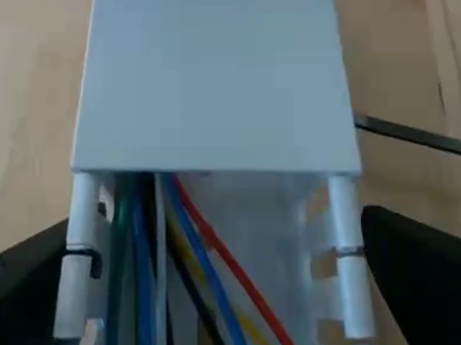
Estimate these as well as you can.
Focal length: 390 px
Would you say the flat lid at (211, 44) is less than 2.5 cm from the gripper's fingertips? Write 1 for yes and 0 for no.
0

